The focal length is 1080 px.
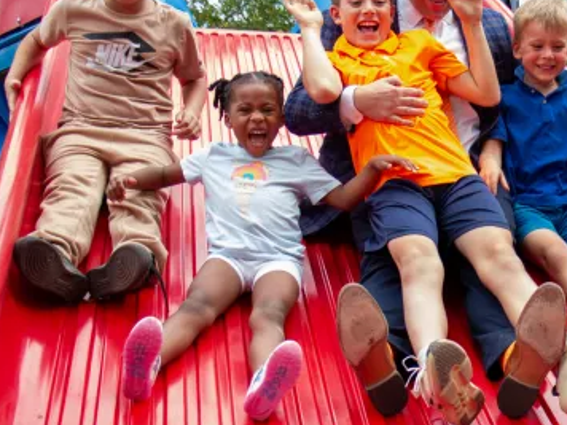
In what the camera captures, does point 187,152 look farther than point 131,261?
Yes

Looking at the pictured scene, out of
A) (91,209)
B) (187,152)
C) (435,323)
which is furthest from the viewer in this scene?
(187,152)

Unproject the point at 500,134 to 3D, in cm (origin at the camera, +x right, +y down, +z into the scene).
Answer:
(74, -26, 360)

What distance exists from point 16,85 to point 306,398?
66.9 inches

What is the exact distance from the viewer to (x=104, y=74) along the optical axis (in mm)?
3815

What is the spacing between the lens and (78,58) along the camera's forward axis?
3842 mm

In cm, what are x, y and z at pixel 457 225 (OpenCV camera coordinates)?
(52, 4, 319)

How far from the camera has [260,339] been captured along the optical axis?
2929mm

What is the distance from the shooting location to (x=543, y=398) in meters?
2.83

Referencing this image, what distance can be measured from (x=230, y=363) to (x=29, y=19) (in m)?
3.00

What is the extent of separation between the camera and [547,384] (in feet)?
9.51

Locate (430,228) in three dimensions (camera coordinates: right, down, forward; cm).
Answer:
(43, 5, 315)

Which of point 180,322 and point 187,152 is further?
point 187,152

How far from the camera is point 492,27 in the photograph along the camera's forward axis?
3.78 m

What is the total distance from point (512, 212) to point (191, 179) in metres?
1.05

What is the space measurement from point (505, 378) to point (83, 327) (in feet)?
3.88

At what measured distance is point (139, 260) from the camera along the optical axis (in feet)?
10.4

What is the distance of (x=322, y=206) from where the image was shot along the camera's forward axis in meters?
3.59

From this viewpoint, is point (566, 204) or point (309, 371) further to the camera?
point (566, 204)

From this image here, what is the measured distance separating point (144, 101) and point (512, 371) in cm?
177

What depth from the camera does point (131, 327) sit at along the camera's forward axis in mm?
3089

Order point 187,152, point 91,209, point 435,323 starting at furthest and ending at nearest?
point 187,152 > point 91,209 > point 435,323

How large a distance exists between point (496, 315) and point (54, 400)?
47.7 inches
